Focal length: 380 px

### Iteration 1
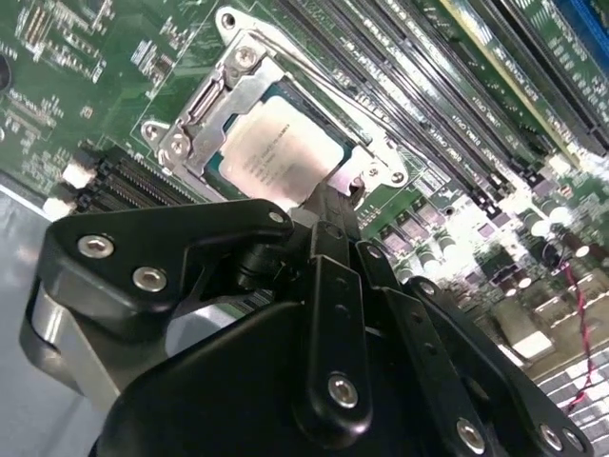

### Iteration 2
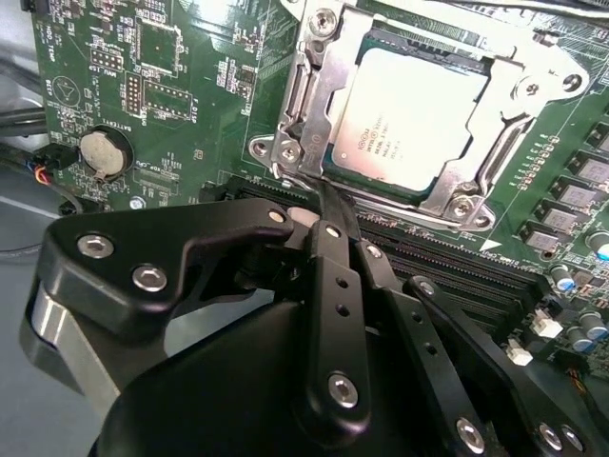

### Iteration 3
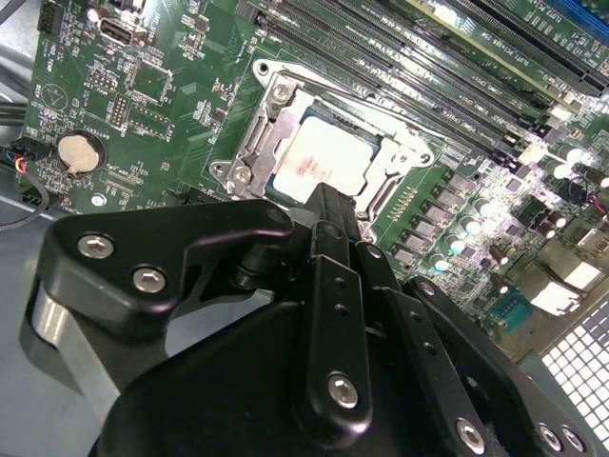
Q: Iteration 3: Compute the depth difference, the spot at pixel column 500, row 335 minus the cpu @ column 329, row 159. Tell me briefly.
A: 0.056 metres more distance.
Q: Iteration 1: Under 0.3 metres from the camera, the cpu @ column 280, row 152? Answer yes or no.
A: Yes
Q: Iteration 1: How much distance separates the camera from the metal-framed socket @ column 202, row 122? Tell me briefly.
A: 0.155 metres.
